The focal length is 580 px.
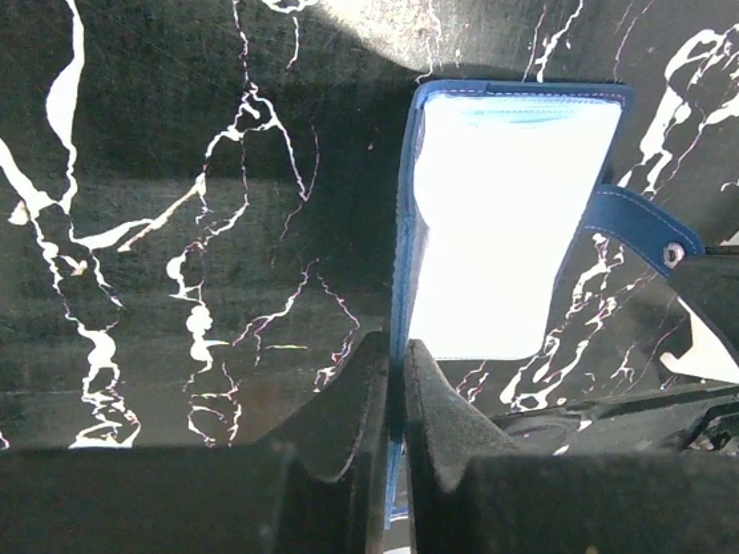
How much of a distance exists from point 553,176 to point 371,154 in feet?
0.20

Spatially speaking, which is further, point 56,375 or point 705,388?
point 705,388

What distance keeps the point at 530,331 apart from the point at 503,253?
47mm

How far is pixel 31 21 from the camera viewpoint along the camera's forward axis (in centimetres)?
13.2

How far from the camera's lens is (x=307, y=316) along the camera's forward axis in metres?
0.22

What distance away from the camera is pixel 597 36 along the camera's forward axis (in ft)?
0.57

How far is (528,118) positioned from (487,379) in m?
0.16

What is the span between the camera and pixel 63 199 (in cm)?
16.3

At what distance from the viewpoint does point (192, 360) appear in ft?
0.72

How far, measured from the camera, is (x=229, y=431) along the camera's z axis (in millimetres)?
258

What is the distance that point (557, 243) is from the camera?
0.21 metres

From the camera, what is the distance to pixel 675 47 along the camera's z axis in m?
0.19

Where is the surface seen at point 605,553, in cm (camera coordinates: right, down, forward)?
(1.2, 1.4, 2.9)

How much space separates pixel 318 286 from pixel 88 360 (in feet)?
0.28

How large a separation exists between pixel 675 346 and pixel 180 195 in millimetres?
293

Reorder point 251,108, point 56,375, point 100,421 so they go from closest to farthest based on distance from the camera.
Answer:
point 251,108, point 56,375, point 100,421

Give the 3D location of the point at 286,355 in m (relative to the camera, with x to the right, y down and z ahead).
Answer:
(-0.033, 0.032, 0.234)

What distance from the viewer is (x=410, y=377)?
0.370 ft

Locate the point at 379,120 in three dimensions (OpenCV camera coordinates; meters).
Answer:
(0.003, -0.047, 0.174)

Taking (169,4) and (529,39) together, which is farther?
(529,39)

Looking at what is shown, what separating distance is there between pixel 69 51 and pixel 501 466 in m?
0.15

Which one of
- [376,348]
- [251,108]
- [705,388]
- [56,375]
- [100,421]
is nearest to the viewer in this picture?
[376,348]

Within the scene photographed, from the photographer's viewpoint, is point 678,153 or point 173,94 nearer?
point 173,94
